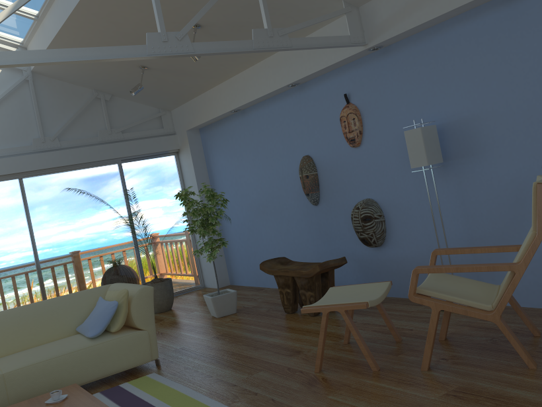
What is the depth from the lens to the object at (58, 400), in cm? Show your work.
Edge pixels: (44, 402), (67, 396)
Real size parallel to the image plane ≈ 14.8 cm
Apparent size = sqrt((67 - 44)^2 + (402 - 396)^2) = 24 px
Focal length ≈ 590 px
Distance from the camera = focal length * real size / apparent size = 590 * 14.8 / 24 = 363.8 cm
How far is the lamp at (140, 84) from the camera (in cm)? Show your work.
Edge pixels: (146, 66), (133, 96)
Real size parallel to the image plane ≈ 37.6 cm
Apparent size = sqrt((146 - 133)^2 + (96 - 66)^2) = 33 px
Distance from the camera = focal length * real size / apparent size = 590 * 37.6 / 33 = 672.2 cm
